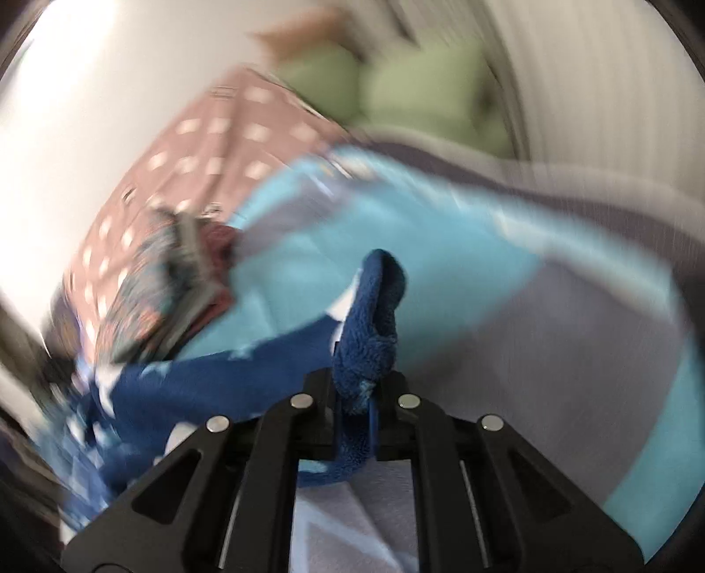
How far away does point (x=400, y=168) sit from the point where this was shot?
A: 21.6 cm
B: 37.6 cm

B

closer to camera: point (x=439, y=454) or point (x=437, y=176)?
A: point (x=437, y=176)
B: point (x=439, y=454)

B

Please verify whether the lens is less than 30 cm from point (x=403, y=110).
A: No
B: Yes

A

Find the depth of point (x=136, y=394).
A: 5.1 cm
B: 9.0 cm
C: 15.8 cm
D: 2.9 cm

C

